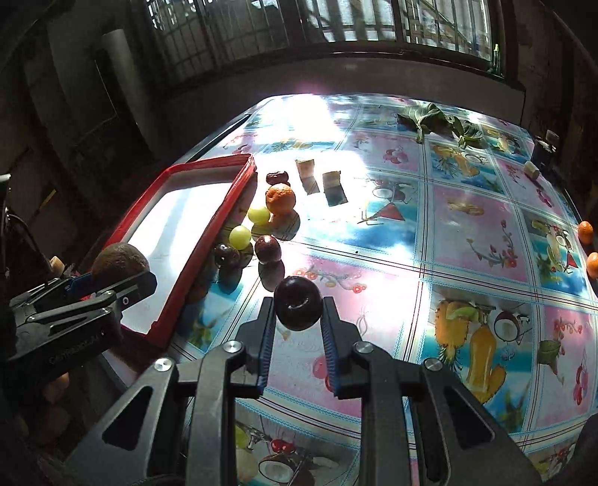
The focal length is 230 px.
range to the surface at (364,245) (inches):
8.8
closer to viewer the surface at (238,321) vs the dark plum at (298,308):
dark plum at (298,308)
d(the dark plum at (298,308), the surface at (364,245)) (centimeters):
13.3
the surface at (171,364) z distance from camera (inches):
2.4
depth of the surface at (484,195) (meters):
0.232
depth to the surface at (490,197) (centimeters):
22.8
